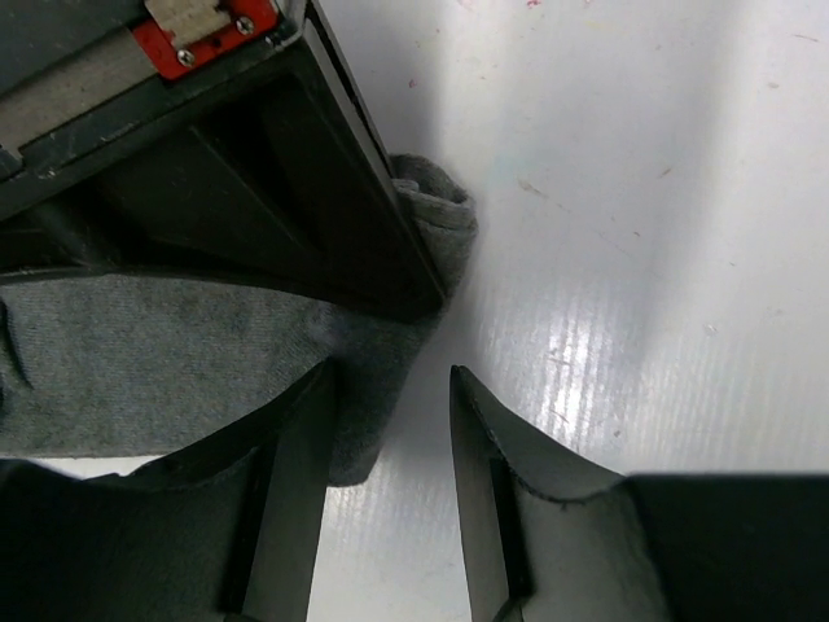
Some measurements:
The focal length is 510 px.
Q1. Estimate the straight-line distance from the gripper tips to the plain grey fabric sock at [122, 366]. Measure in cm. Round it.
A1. 9 centimeters.

